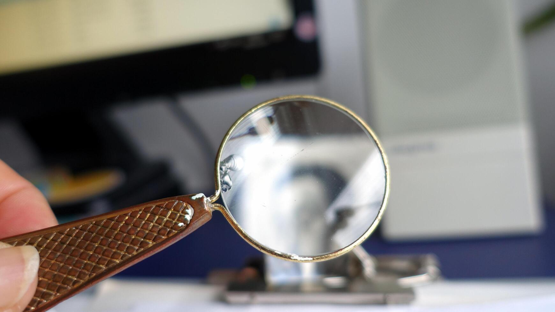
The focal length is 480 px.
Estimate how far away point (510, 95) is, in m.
0.175
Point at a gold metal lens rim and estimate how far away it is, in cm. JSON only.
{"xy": [273, 251], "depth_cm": 11.3}
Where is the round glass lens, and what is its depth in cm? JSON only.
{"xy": [302, 177], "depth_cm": 12.5}
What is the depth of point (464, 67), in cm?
17.6
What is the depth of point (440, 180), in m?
0.176
